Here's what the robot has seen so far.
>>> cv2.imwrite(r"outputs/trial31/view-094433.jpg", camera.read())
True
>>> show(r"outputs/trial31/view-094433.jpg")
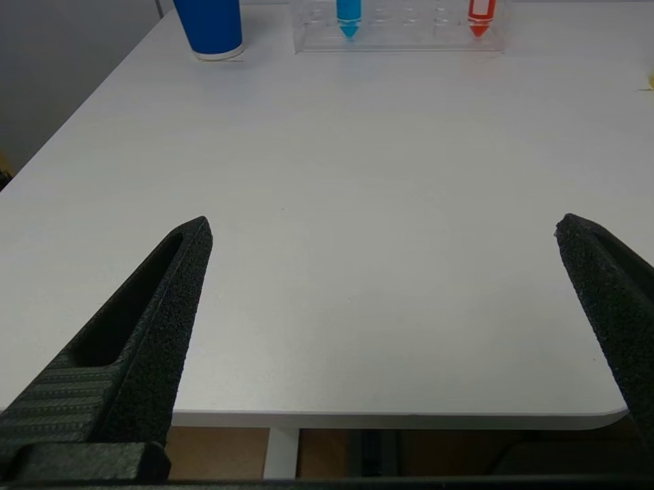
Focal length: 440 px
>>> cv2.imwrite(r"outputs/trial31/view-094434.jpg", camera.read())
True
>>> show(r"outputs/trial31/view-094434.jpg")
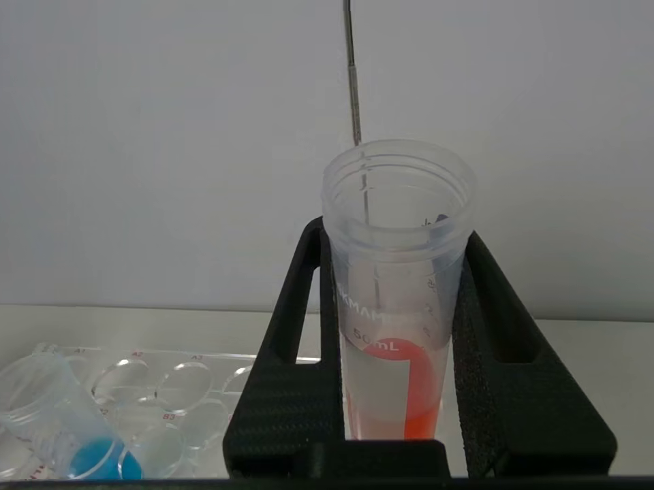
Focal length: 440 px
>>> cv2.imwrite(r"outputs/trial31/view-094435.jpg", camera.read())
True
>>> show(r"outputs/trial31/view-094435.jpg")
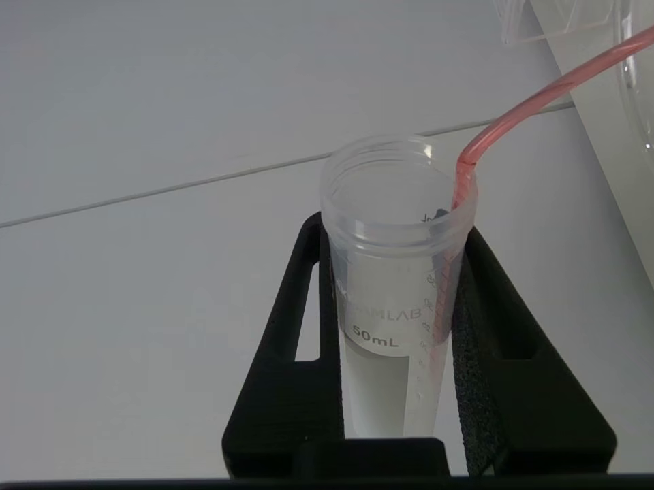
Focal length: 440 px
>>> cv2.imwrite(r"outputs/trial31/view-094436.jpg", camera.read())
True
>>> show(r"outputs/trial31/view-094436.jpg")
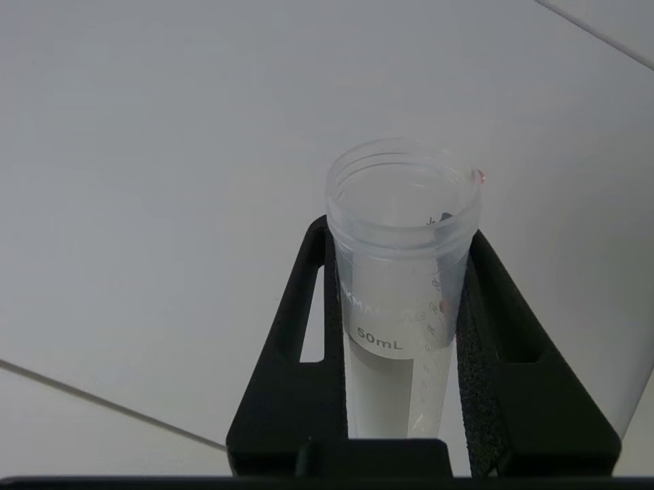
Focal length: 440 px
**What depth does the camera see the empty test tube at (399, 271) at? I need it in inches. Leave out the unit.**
3.9

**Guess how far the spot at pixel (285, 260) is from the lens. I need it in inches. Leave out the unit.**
12.4

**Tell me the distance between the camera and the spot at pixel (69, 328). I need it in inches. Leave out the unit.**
12.0

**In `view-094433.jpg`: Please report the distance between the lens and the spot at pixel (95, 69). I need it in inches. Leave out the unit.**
30.3

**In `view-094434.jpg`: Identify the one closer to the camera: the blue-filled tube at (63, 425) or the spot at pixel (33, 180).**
blue-filled tube at (63, 425)

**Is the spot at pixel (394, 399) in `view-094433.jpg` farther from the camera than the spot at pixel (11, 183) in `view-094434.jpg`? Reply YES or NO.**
NO.

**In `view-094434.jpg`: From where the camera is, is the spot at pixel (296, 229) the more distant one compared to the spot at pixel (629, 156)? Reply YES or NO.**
YES.

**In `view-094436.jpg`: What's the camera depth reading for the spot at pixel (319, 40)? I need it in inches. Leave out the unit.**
12.3

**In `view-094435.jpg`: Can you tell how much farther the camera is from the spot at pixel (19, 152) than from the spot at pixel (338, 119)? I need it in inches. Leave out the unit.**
3.2

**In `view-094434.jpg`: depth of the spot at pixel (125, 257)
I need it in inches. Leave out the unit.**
14.8

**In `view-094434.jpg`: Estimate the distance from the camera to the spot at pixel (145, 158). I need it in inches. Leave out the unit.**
12.2

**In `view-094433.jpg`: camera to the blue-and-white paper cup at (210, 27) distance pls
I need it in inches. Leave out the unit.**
19.2

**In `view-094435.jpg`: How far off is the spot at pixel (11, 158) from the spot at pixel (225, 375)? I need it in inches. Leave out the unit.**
13.9

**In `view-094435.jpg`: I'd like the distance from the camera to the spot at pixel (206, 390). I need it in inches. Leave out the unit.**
13.7

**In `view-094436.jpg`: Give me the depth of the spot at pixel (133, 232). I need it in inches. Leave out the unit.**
12.1

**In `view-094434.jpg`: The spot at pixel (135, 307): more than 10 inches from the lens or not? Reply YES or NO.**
YES.

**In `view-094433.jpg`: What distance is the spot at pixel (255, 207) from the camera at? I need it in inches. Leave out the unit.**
12.9

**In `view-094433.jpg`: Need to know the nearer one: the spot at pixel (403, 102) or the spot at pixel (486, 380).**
spot at pixel (486, 380)

